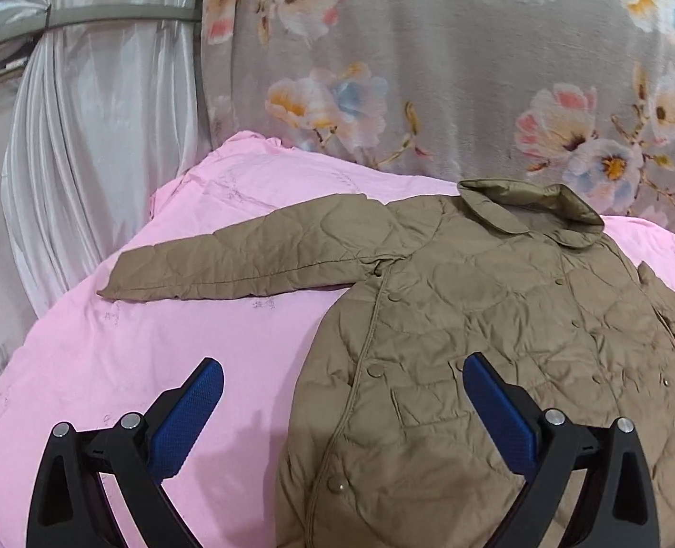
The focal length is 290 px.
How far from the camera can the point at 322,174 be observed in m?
0.52

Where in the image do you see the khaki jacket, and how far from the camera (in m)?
(507, 352), 0.225 m

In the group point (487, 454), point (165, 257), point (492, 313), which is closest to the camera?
point (487, 454)

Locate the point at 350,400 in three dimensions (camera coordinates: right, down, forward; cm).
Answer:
(0.9, 9.0, 19.6)

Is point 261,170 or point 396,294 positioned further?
point 261,170

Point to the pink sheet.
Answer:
[160, 343]

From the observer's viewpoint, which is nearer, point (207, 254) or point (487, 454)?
point (487, 454)

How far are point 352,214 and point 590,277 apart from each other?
1.171 feet

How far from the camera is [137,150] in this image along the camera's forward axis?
0.40 meters

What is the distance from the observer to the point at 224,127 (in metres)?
0.59

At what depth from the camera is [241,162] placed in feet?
1.72

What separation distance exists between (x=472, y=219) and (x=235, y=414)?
0.40m

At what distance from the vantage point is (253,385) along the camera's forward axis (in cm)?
23.5

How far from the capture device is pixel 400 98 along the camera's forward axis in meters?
0.48

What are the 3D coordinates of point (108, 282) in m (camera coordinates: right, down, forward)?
(-0.333, 0.013, 0.330)

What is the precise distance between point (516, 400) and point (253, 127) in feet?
2.42

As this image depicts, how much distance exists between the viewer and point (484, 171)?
52.9cm

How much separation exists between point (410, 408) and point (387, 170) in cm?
53.1

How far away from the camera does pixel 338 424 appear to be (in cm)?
18.1
